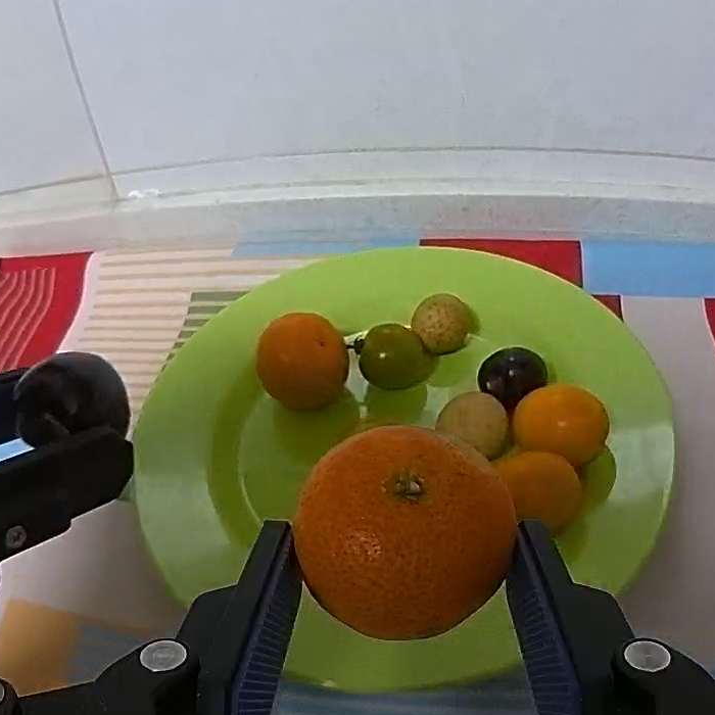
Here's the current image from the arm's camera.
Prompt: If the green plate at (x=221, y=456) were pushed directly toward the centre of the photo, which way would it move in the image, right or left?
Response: right

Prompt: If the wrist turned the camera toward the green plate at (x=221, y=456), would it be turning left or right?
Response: left

